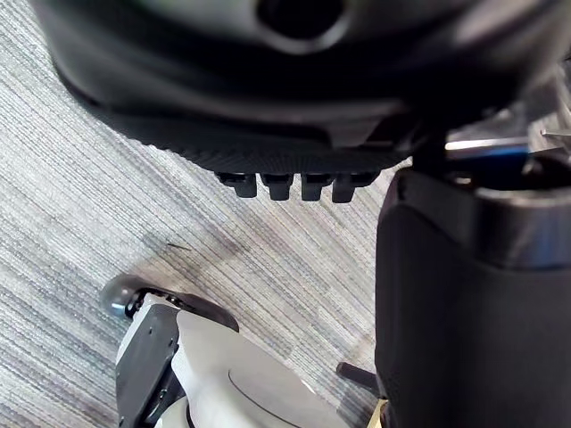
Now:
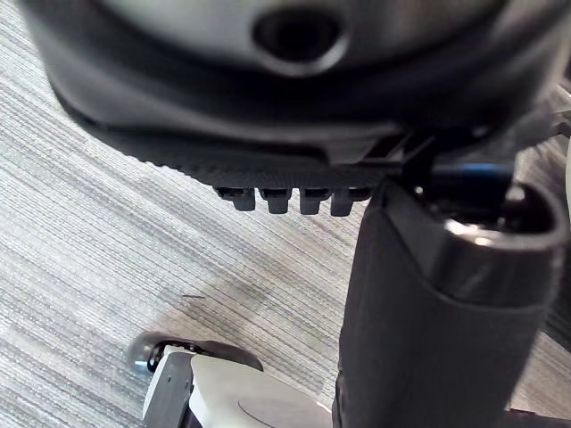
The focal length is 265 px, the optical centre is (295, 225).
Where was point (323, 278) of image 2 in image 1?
[310, 252]
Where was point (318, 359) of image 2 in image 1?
[291, 328]
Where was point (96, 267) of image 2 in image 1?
[76, 196]
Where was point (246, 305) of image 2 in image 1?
[231, 265]
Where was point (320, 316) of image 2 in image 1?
[301, 289]
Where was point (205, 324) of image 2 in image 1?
[187, 276]
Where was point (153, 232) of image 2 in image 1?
[144, 169]
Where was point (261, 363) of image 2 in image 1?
[238, 324]
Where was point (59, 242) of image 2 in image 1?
[36, 159]
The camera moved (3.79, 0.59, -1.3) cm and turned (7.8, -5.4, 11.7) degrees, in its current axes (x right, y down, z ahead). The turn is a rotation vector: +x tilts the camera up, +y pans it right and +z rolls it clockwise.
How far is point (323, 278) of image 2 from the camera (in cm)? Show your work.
In image 1: (310, 252)
Lens distortion: small
Without the rotation = (310, 252) rotated by (-7.8, 5.4, -11.7) degrees = (345, 283)
Parallax in x = 345 - 323 = 22 px
Pixels from centre = 345 - 295 = 50 px
Depth = (focal length * move right - pixels from centre * move ahead) / parallax = (265 * 3.79 - 50 * (-1.3)) / 22 = (1004.35 - (-65)) / 22 = 1069.35 / 22 = 48.6 cm
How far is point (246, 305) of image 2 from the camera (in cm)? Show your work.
In image 1: (231, 265)
Lens distortion: small
Without the rotation = (231, 265) rotated by (-7.8, 5.4, -11.7) degrees = (268, 312)
Parallax in x = 268 - 246 = 22 px
Pixels from centre = 268 - 295 = -27 px
Depth = (focal length * move right - pixels from centre * move ahead) / parallax = (265 * 3.79 - (-27) * (-1.3)) / 22 = (1004.35 - 35.1) / 22 = 969.25 / 22 = 44.1 cm
